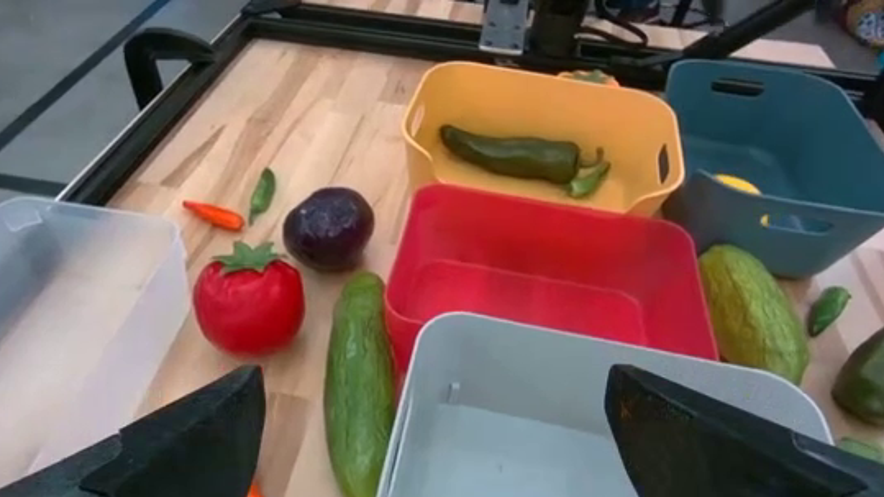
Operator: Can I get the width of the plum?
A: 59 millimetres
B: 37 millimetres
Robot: A
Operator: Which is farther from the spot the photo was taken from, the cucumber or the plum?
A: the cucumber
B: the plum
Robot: B
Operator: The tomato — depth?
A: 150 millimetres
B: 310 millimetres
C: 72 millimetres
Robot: B
